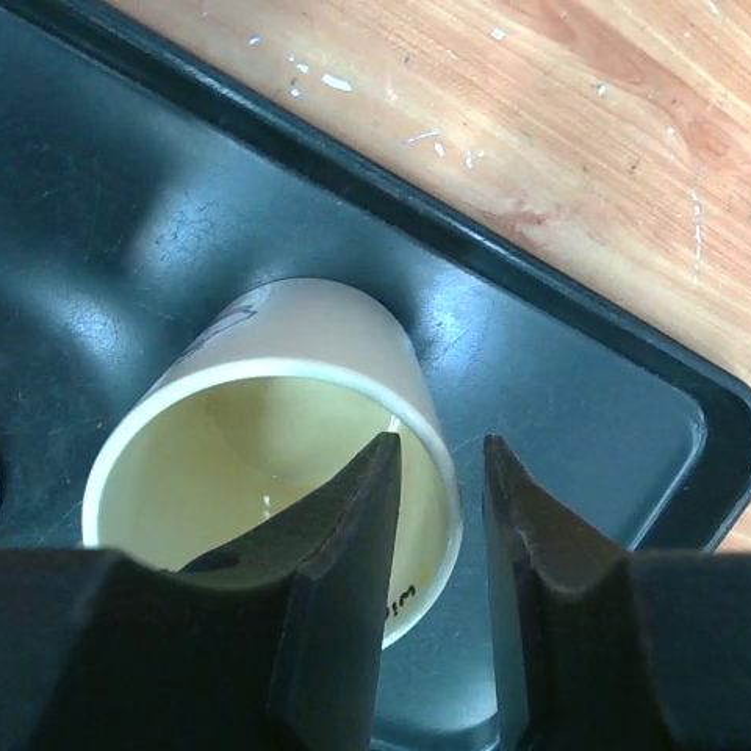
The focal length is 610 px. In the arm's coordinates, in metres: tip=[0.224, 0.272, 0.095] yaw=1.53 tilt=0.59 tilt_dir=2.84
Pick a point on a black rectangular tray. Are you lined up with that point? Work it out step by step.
Black rectangular tray: at (143, 188)
Spot straight below the gripper: (440, 451)
Error right in the image ~ -0.084 m
Error up in the image ~ 0.061 m
Image right, in the arm's axes = (cos(yaw), sin(yaw)) = (cos(1.53), sin(1.53)) = (0.041, 0.999)
Image up, in the arm's axes = (-sin(yaw), cos(yaw)) = (-0.999, 0.041)
Move = error right * image right + error up * image up = -0.084 * (0.041, 0.999) + 0.061 * (-0.999, 0.041) = (-0.064, -0.081) m
New position = tip + move = (0.224, 0.272) + (-0.064, -0.081) = (0.160, 0.191) m
Distance to move = sqrt((-0.064)**2 + (-0.081)**2) = 0.103 m
Lined up (within 0.02 m)? 0.103 >= 0.02, so no
